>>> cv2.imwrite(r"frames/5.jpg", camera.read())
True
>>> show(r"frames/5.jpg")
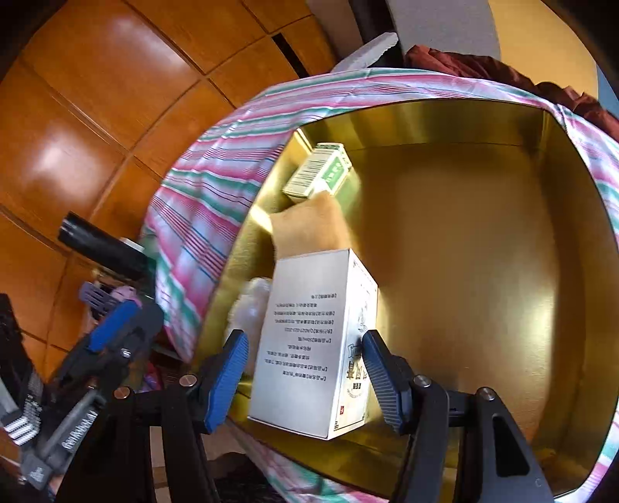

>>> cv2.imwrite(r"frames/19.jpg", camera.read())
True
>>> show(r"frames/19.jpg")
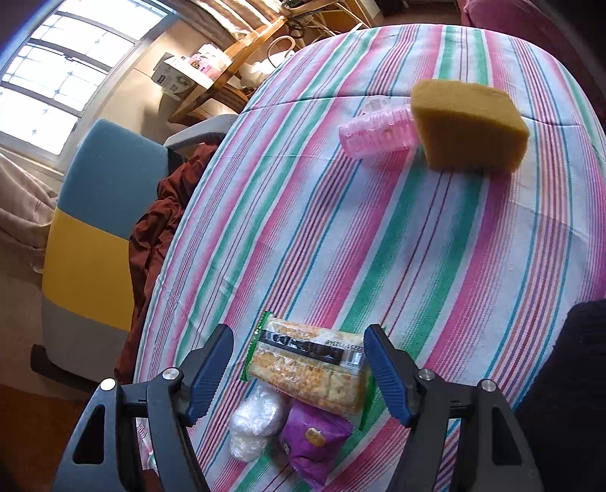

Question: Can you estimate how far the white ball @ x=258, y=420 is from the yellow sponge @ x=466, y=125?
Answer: 0.239 meters

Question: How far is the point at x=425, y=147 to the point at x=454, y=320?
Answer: 0.114 meters

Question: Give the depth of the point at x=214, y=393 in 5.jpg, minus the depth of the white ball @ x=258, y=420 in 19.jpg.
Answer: -0.070 meters

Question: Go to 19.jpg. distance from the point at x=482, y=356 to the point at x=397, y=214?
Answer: 0.112 meters

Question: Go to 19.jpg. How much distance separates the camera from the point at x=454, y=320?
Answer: 0.112 meters

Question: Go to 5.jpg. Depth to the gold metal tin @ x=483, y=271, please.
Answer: 0.130 meters

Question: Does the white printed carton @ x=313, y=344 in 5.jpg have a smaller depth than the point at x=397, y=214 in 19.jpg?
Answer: yep

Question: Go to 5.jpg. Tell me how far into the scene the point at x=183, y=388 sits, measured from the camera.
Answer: 0.068 meters

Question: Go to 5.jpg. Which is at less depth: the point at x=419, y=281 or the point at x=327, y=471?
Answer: the point at x=327, y=471

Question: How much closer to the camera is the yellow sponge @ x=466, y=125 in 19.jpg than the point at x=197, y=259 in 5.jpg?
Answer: 0.213 meters

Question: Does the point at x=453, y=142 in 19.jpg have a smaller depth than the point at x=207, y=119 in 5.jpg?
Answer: yep

